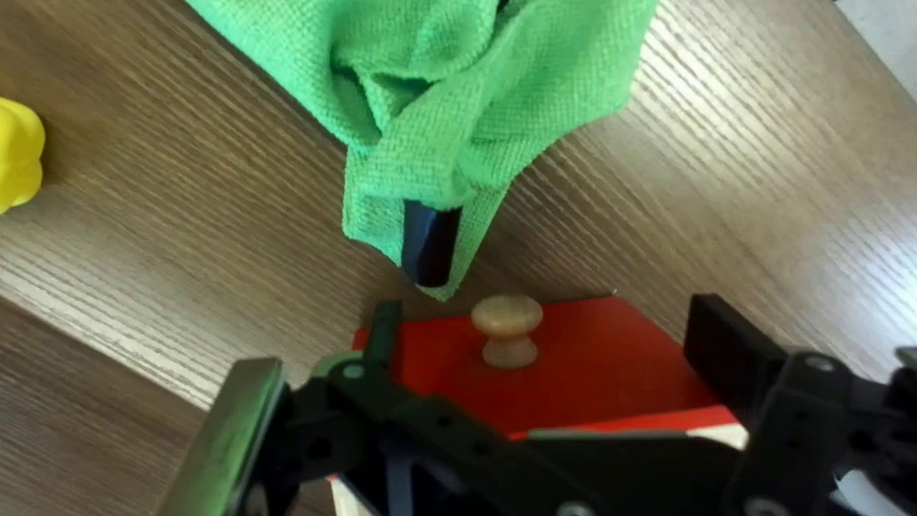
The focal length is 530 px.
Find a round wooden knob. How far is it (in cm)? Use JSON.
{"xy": [504, 314], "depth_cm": 17.8}
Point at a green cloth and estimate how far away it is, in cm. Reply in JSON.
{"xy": [447, 83], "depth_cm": 15.8}
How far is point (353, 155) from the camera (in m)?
0.200
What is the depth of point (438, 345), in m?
0.204
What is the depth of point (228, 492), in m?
0.080
